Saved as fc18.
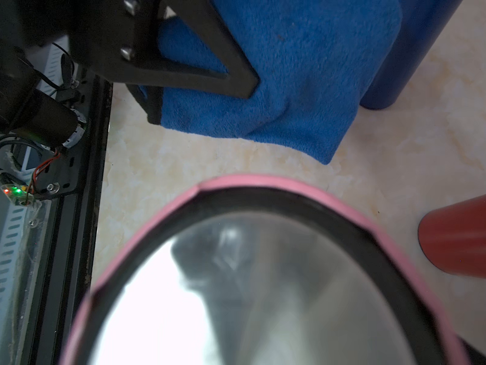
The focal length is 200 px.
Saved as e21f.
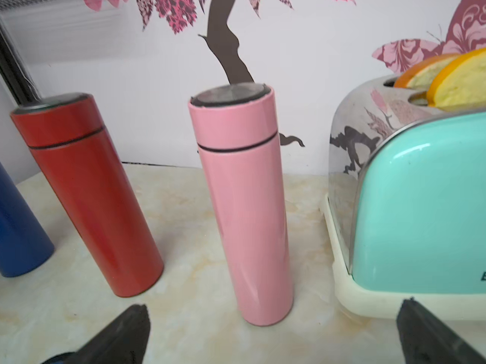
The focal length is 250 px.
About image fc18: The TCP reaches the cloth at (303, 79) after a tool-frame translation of 2 cm right, 8 cm up and 7 cm forward.
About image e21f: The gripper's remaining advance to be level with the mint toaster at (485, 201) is 10 cm.
